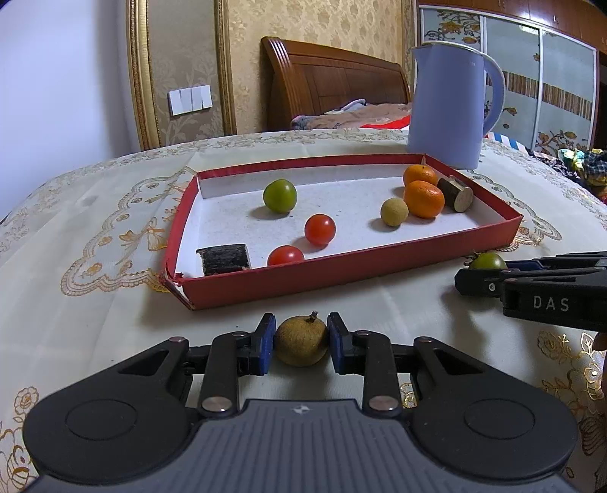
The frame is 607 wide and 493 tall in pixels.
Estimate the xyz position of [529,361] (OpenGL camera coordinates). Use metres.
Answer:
(0.150, -0.071, -0.130)

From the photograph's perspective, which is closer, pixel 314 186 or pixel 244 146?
pixel 314 186

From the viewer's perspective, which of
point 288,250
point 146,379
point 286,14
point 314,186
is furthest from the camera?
point 286,14

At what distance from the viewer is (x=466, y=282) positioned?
0.174m

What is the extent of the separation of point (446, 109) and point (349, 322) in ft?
1.394

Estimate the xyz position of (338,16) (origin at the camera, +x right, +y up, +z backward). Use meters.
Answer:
(0.239, 1.488, -1.323)

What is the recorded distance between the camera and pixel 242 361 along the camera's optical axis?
9.5cm

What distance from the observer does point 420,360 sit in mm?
83

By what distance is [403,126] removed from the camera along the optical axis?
4.406 feet

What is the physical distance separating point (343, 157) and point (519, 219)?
0.224 m

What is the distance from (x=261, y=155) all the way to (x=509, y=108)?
3.443m

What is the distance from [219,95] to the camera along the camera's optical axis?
36.97 inches

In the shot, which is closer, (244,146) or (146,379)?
(146,379)

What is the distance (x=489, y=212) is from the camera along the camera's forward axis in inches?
10.59

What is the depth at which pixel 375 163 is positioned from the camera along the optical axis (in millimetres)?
356

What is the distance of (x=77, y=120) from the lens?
2.015 ft

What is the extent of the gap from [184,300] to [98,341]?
75 millimetres
